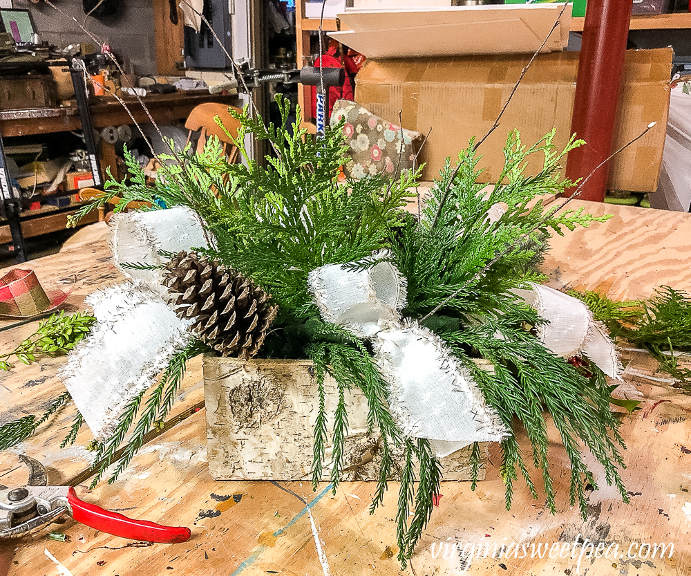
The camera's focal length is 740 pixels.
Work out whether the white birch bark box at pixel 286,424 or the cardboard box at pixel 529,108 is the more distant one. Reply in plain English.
Comparing how far the white birch bark box at pixel 286,424 and the cardboard box at pixel 529,108 are from the camera, the farther is the cardboard box.
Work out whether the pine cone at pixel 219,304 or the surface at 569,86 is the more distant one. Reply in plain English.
Comparing how far the pine cone at pixel 219,304 and the surface at 569,86 are from the camera, the farther is the surface at 569,86.
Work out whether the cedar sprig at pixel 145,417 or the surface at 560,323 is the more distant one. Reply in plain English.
Comparing how far the cedar sprig at pixel 145,417 and the surface at 560,323 are from the camera, the farther is the surface at 560,323.
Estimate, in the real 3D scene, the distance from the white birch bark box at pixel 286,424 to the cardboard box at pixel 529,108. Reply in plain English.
In the real scene, the white birch bark box at pixel 286,424 and the cardboard box at pixel 529,108 are separated by 129.6 centimetres, point to point.
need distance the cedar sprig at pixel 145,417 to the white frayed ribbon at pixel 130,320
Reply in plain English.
Straight-line distance, the cedar sprig at pixel 145,417 to the white frayed ribbon at pixel 130,320: 10.7 centimetres.
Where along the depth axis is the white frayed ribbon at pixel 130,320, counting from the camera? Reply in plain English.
Looking through the camera, the white frayed ribbon at pixel 130,320 is about 78.5 centimetres away.
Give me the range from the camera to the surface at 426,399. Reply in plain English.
The surface at 426,399 appears at a camera distance of 74.8 centimetres.
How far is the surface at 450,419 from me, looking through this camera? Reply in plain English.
Seen from the camera, the surface at 450,419 lies at a depth of 74.0 centimetres.
